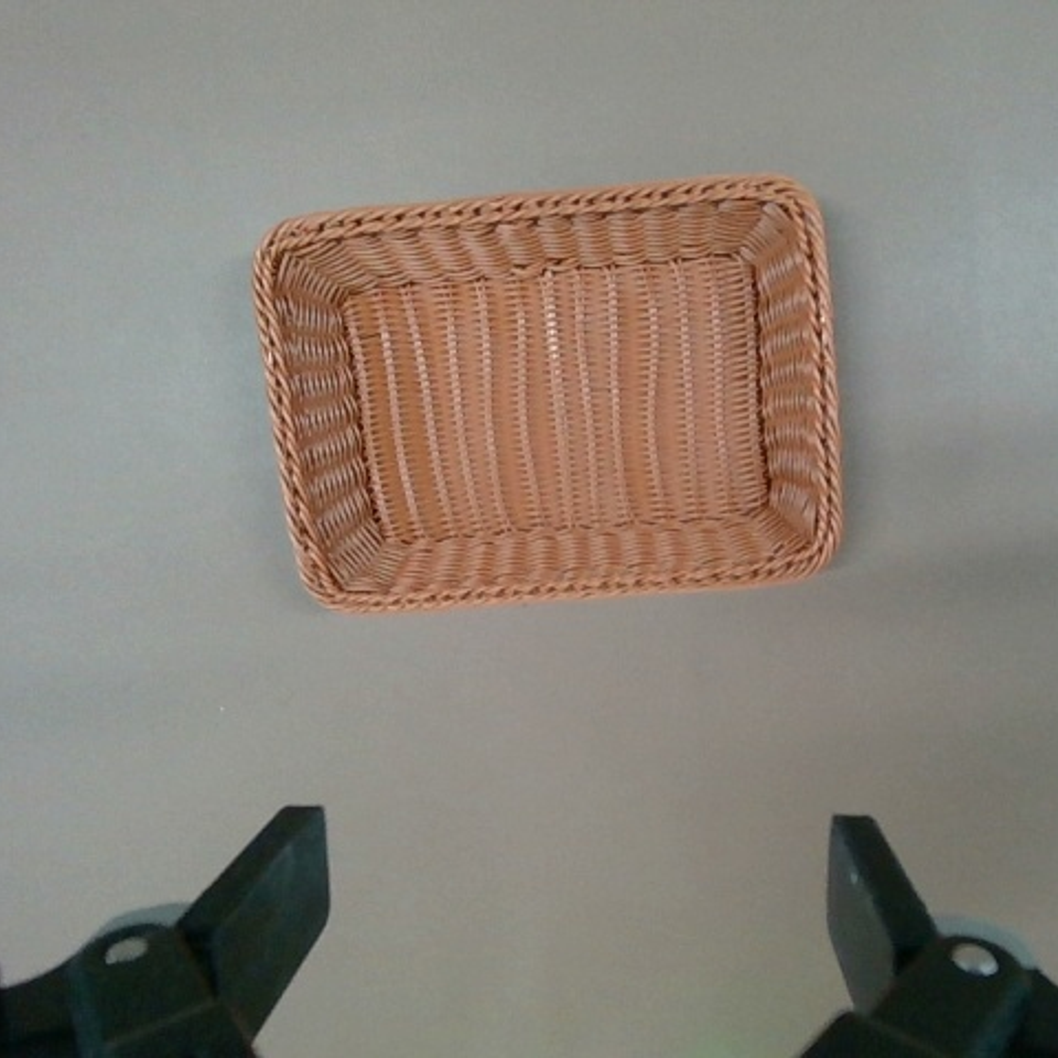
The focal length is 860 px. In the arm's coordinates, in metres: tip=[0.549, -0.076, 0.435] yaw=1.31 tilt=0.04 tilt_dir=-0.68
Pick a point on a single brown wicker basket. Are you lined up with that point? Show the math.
Single brown wicker basket: pixel (318, 563)
Spot straight below the gripper: (628, 556)
Offset right in the picture ≈ -0.196 m
Offset up in the picture ≈ 0.002 m
Picture right, in the arm's axes = (cos(yaw), sin(yaw)) = (cos(1.31), sin(1.31)) = (0.258, 0.966)
Picture up, in the arm's axes = (-sin(yaw), cos(yaw)) = (-0.966, 0.258)
Move = offset right × picture right + offset up × picture up = -0.196 × (0.258, 0.966) + 0.002 × (-0.966, 0.258) = (-0.053, -0.189) m
Goal = tip + move = (0.549, -0.076) + (-0.053, -0.189) = (0.496, -0.265) m
Length of the move = √((-0.053)² + (-0.189)²) = 0.196 m
Lined up (within 0.02 m)? 0.196 ≥ 0.02, so no
